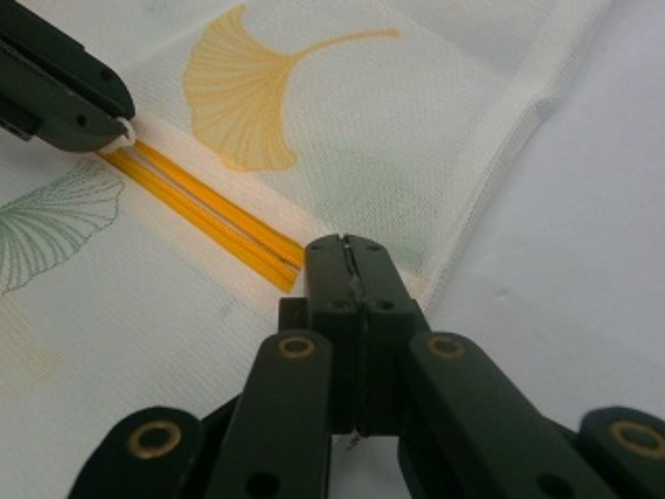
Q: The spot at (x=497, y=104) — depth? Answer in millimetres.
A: 124
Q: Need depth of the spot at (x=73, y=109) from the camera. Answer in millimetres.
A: 108
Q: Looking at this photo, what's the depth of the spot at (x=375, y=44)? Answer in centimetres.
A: 13.6
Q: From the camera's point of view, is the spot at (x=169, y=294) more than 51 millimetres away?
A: Yes
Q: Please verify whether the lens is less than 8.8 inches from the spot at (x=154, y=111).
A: Yes
